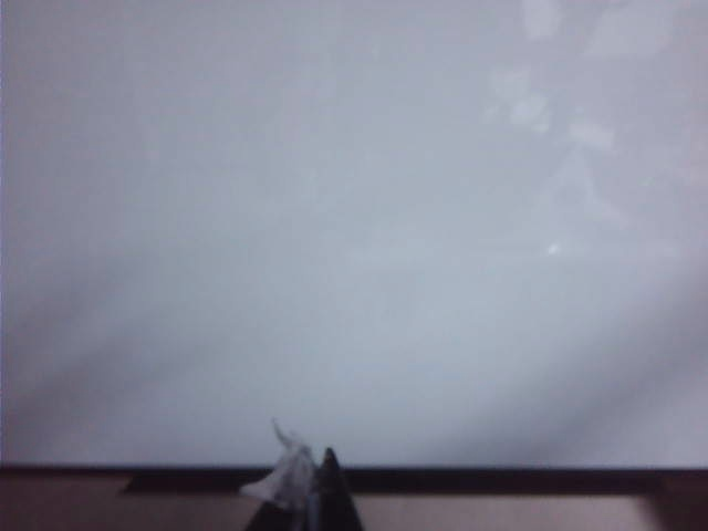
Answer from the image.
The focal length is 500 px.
Input: Tell me the distance from the viewpoint to the blank whiteboard seen at <333, 221>.
A: 101.2 cm
B: 219.3 cm
C: 46.7 cm
D: 475.5 cm
Output: C
Input: distance from camera to the spot at <426, 292>?
A: 49.2 cm
B: 24.5 cm
C: 98.8 cm
Output: A
Input: Give the depth of the spot at <670, 376> relative to the camera.
A: 15.3 cm
B: 28.3 cm
C: 52.4 cm
Output: C
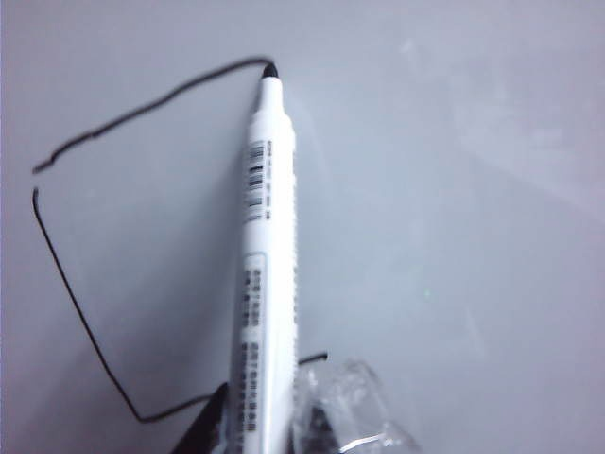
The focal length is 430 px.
Input: Tell me the distance from the viewpoint to the marker pen seen at <266, 265>.
A: 17.2 cm
B: 29.6 cm
C: 9.9 cm
D: 51.1 cm
Output: C
Input: distance from camera to the spot at <451, 418>?
A: 12.4 cm
B: 17.8 cm
Output: B
Input: Give the depth of the spot at <312, 357> relative to the camera.
A: 38.7 cm
B: 17.8 cm
Output: B
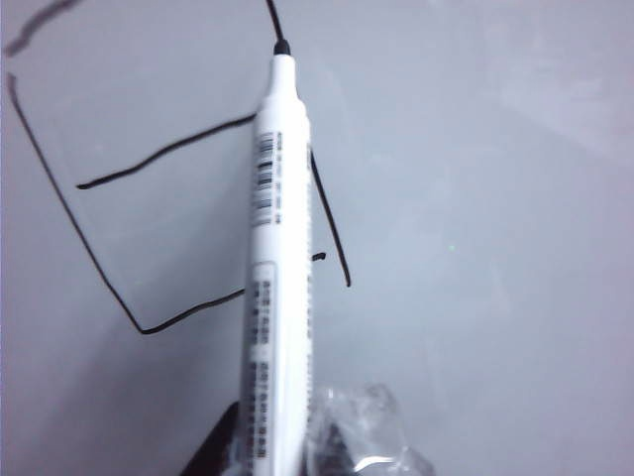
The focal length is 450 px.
Input: Tell me the distance from the viewpoint to the white marker pen seen at <277, 248>.
A: 20.6 cm
B: 10.1 cm
C: 86.0 cm
D: 42.1 cm
Output: B
Input: distance from camera to the spot at <514, 323>?
A: 34.0 cm
B: 9.4 cm
C: 17.9 cm
D: 4.9 cm
Output: C
Input: Give the depth of the spot at <324, 292> relative to the camera.
A: 18.4 cm
B: 26.0 cm
Output: A
